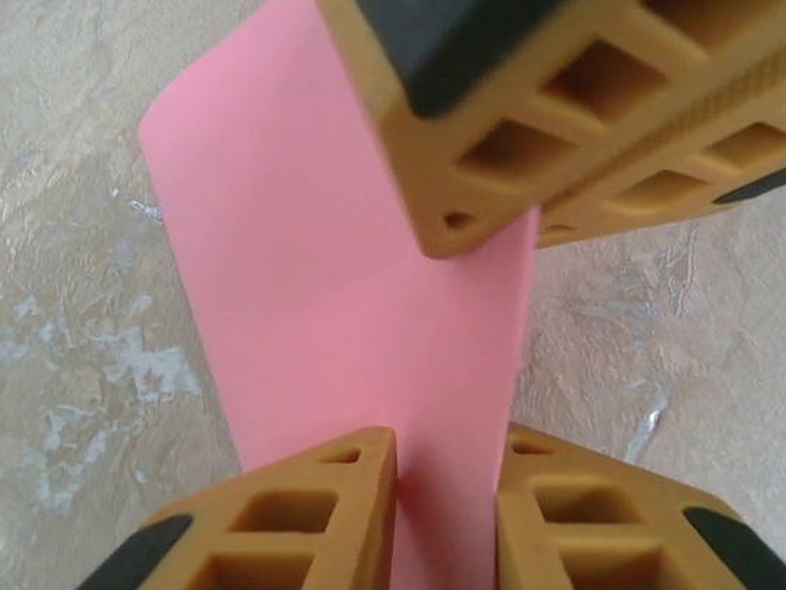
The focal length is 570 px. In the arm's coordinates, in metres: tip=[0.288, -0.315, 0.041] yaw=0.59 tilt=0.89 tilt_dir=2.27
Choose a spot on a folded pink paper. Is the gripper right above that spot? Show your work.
Folded pink paper: at (332, 273)
Going straight down, the gripper lands at: (432, 446)
Error right in the image ≈ -0.022 m
Error up in the image ≈ 0.035 m
Image right, in the arm's axes = (cos(yaw), sin(yaw)) = (cos(0.59), sin(0.59)) = (0.831, 0.556)
Image up, in the arm's axes = (-sin(yaw), cos(yaw)) = (-0.556, 0.831)
Move = error right × image right + error up × image up = -0.022 × (0.831, 0.556) + 0.035 × (-0.556, 0.831) = (-0.038, 0.017) m
Target = tip + move = (0.288, -0.315) + (-0.038, 0.017) = (0.250, -0.298) m
Distance to move = √((-0.038)² + 0.017²) = 0.042 m
Lined up (within 0.02 m)? 0.042 ≥ 0.02, so no
